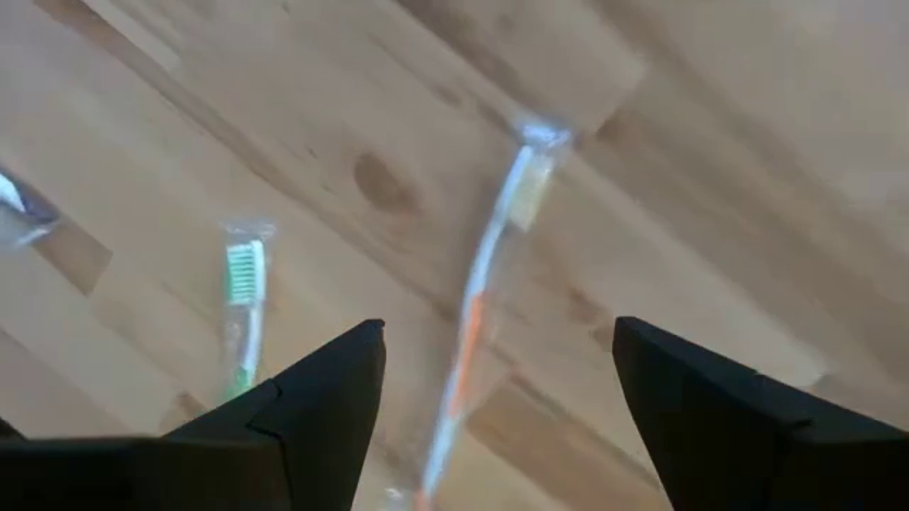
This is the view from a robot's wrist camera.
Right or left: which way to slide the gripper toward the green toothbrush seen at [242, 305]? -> Left
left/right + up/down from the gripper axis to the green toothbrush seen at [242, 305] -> Left by 11.9 centimetres; down by 4.6 centimetres
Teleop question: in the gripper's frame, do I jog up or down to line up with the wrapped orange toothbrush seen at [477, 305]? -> Down
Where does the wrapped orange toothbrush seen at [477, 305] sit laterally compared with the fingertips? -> Left by 0.4 centimetres
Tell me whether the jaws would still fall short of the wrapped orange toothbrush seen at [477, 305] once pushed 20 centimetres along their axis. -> No
